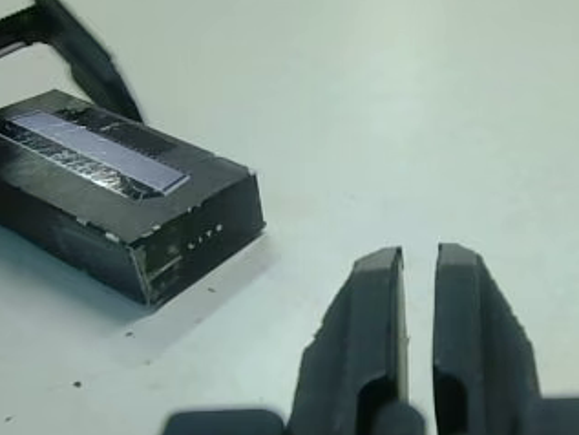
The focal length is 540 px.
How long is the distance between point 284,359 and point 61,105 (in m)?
0.157

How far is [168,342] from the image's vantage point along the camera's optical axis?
0.176 meters

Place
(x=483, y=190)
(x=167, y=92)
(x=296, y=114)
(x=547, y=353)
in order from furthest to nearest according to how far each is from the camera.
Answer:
(x=167, y=92) → (x=296, y=114) → (x=483, y=190) → (x=547, y=353)

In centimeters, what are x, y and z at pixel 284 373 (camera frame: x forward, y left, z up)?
(15.8, 0.2, -4.5)

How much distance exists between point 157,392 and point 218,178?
0.077m

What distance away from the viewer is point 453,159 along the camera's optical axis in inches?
9.92

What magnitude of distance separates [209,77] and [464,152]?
178mm

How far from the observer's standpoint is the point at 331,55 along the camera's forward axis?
1.257 feet

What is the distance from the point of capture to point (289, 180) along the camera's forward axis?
25.3cm

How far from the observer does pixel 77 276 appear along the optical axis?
20.9 cm

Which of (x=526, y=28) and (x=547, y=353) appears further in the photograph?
(x=526, y=28)

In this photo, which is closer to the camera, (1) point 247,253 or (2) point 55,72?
(1) point 247,253

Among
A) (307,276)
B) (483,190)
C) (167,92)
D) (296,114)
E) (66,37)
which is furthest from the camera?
(167,92)

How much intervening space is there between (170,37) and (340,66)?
0.140m

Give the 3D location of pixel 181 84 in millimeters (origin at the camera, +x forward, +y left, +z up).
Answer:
(359, 61, 78)

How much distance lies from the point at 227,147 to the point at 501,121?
0.142m

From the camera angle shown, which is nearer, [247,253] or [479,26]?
[247,253]

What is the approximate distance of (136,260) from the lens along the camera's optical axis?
0.181 m

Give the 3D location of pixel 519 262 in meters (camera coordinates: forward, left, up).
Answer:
(0.184, -0.082, -0.015)

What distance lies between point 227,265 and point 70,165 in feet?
0.215

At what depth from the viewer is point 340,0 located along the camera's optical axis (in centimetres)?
49.8

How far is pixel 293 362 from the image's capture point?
0.161 m

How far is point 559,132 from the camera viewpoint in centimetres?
26.3
